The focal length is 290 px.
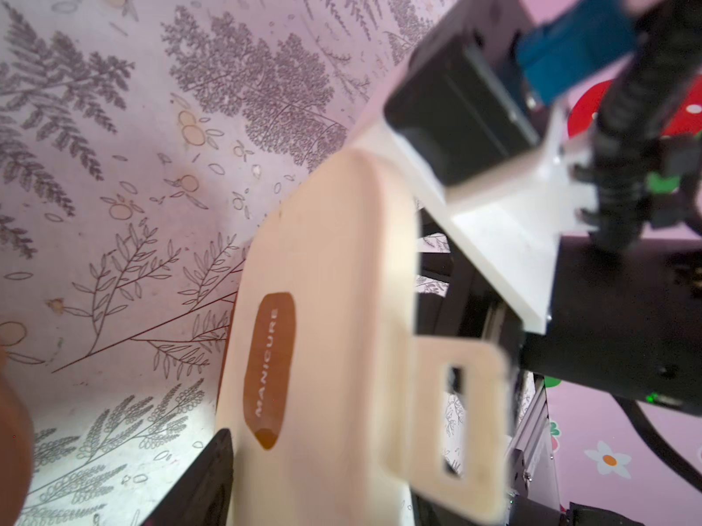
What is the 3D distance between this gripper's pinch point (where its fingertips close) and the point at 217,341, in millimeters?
73

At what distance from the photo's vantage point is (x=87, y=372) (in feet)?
0.328

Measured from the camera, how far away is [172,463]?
118 millimetres

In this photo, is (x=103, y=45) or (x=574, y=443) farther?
(x=574, y=443)

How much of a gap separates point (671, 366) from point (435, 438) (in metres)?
0.093

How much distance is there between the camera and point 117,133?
0.115m

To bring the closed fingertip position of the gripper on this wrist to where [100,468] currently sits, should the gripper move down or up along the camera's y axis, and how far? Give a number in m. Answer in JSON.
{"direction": "down", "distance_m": 0.019}

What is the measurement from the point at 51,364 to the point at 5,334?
16 mm

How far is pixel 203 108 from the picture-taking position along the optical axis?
0.143 metres

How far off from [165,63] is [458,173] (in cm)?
14.4

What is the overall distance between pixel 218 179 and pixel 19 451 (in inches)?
4.64

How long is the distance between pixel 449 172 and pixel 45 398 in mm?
145

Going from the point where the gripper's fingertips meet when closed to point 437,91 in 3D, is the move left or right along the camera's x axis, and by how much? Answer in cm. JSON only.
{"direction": "right", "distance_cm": 2.6}

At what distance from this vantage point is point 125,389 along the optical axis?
0.108 m

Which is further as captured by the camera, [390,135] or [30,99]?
[30,99]

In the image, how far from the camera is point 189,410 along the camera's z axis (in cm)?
12.5

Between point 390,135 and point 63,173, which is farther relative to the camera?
point 63,173

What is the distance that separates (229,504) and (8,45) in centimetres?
16.1

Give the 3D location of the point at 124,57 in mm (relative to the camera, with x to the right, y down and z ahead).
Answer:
(-97, -83, 120)

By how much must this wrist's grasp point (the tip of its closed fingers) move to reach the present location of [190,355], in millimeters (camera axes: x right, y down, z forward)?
(-65, -14, 34)

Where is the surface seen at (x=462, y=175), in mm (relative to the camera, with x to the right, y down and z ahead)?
(26, -19, 72)

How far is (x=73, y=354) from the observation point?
98mm

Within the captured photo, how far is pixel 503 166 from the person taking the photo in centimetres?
6.8

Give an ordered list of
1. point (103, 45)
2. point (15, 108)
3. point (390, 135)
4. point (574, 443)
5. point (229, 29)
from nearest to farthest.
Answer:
point (390, 135), point (15, 108), point (103, 45), point (229, 29), point (574, 443)

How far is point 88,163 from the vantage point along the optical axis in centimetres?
10.7

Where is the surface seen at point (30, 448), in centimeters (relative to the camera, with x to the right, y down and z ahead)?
(-9.6, 5.2, 7.8)

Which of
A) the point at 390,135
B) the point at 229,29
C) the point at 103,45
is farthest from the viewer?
the point at 229,29
